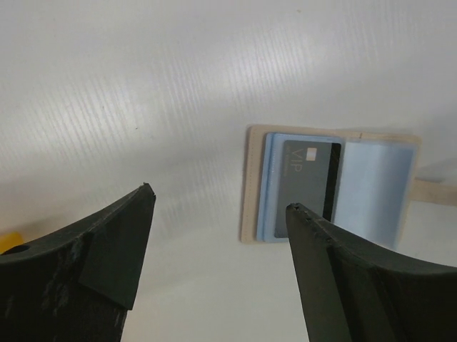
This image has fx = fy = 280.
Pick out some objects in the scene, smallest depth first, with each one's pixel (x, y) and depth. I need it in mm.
yellow object: [8, 241], 196 mm
gray VIP card: [309, 171], 239 mm

